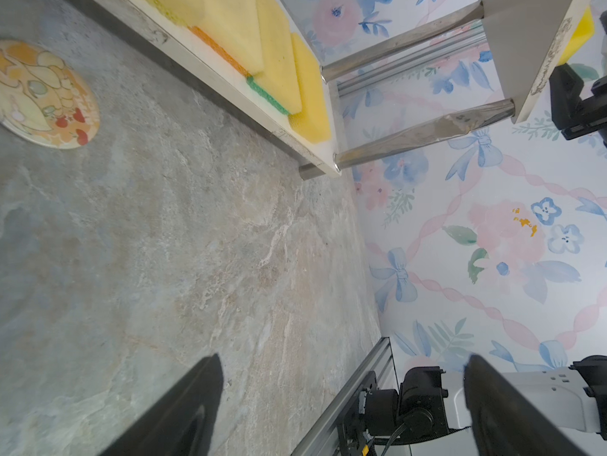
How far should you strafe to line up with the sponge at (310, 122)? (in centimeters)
Just about 3.3 cm to the left.

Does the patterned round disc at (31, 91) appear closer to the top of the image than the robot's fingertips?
Yes.

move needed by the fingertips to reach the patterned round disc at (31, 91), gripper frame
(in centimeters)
The move is 17.3 cm to the left, 7.0 cm up and 11.3 cm forward.

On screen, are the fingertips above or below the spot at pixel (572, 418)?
In the frame, the fingertips are above the spot at pixel (572, 418).

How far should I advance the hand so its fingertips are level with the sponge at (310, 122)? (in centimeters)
Close to 28.4 cm.

